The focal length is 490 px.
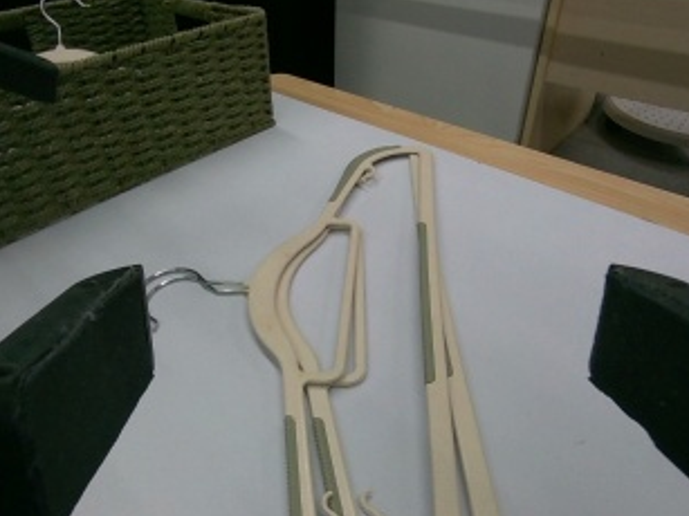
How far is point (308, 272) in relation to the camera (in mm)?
355

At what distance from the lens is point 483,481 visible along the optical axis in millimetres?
233

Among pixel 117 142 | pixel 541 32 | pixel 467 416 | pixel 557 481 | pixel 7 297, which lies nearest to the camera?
pixel 557 481

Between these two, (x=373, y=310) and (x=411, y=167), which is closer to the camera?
(x=373, y=310)

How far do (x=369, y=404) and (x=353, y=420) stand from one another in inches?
0.51

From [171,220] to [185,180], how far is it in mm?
67

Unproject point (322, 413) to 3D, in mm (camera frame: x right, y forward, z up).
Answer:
(-12, 262, -83)

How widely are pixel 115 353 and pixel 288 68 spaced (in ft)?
5.18

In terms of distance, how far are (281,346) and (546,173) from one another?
334 mm

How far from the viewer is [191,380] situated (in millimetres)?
284

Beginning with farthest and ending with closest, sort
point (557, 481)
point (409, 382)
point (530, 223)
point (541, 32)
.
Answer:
1. point (541, 32)
2. point (530, 223)
3. point (409, 382)
4. point (557, 481)

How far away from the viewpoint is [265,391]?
0.908ft

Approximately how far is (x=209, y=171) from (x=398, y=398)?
0.30 m

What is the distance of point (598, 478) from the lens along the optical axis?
0.24m

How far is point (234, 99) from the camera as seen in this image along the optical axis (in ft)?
1.61

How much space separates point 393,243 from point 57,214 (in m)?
0.29

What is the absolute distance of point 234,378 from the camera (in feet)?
0.93

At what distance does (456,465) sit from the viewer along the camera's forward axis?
24.4 centimetres

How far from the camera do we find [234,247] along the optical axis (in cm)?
38.0

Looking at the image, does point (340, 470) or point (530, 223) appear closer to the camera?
point (340, 470)

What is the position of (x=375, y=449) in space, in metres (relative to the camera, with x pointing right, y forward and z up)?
(0.016, 0.249, -0.097)

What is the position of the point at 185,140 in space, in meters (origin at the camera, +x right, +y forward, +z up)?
(-0.155, 0.469, 0.115)

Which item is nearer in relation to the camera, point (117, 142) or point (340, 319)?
point (340, 319)
